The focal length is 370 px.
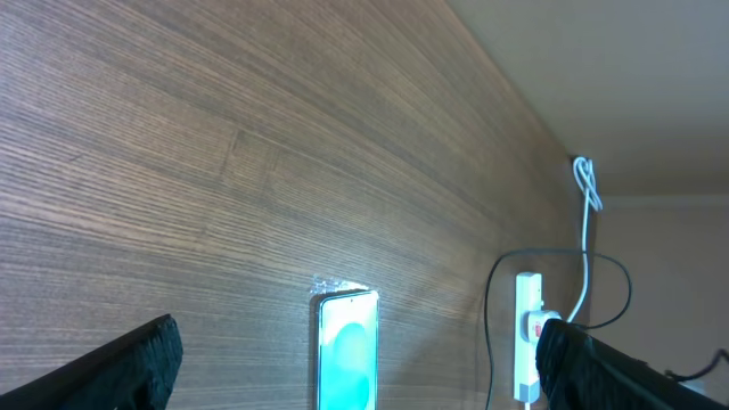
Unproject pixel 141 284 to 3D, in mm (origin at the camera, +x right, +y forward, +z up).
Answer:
(-141, 231, -49)

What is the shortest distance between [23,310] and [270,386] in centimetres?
16.9

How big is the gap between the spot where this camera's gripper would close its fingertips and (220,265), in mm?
200

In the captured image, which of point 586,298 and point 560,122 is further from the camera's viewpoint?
point 586,298

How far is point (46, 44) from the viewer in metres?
0.201

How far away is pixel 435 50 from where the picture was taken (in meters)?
0.459

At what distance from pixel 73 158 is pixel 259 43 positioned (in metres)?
0.155

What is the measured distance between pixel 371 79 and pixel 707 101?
21.37 inches

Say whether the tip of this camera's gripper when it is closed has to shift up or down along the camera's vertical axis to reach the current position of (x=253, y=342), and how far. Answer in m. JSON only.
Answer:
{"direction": "down", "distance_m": 0.071}

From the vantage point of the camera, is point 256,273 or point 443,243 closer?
point 256,273

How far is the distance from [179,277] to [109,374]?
7.66 inches

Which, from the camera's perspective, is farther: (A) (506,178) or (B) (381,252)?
(A) (506,178)

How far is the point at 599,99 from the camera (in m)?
0.603

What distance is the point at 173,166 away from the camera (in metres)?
0.245

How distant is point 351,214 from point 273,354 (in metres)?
0.140

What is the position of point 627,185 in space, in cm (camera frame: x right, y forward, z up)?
(62.1, 86.7, 5.0)

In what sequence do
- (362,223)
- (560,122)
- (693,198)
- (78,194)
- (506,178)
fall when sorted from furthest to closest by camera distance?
(693,198), (560,122), (506,178), (362,223), (78,194)

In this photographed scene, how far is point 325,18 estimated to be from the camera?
1.107ft

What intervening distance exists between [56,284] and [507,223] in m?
0.555

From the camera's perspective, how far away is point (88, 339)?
0.211 metres

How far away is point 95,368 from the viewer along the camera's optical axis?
0.066 metres

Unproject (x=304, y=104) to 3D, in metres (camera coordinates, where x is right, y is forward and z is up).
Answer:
(-0.053, 0.321, 0.088)

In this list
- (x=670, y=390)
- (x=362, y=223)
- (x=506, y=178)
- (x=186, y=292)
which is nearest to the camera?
(x=670, y=390)

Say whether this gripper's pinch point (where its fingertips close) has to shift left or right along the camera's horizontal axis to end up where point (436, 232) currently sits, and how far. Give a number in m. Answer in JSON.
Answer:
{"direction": "right", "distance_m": 0.089}

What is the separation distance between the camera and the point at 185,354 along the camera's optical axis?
24.8 cm

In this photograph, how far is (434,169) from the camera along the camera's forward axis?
45.2 centimetres

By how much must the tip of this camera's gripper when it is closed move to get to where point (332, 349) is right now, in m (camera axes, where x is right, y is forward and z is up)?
(-0.028, 0.231, -0.093)
